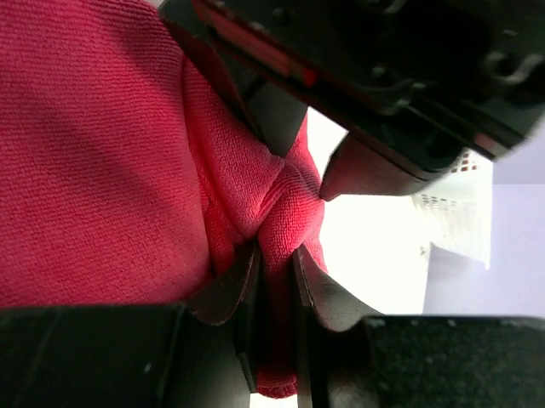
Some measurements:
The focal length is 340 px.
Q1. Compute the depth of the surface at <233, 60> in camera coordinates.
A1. 8.3 cm

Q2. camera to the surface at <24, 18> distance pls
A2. 8.4 cm

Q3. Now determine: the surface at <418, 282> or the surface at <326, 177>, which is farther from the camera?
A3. The surface at <418, 282>

